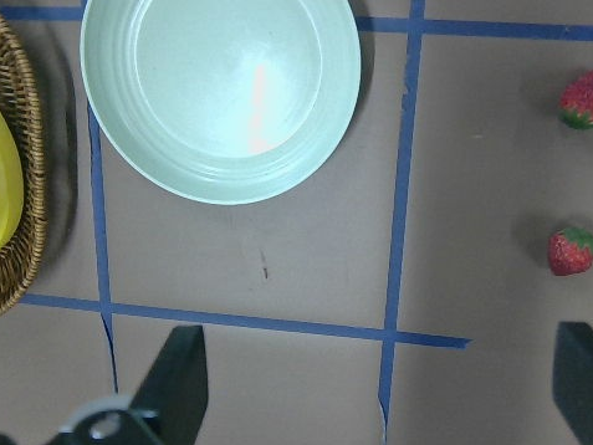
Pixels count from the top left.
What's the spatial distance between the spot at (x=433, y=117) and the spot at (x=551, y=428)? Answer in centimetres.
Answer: About 26.8 centimeters
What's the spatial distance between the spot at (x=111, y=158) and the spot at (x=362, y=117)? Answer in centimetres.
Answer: About 19.7 centimeters
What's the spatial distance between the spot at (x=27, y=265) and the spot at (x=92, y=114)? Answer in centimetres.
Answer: About 12.4 centimeters
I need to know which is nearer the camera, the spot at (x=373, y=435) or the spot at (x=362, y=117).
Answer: The spot at (x=362, y=117)
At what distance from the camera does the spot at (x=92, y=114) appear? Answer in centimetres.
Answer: About 45.0 centimeters
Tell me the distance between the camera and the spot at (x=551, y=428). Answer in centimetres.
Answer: About 45.8 centimeters
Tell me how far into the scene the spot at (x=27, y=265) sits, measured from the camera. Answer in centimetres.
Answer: About 45.6 centimeters
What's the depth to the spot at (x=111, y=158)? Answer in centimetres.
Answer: About 45.8 centimeters
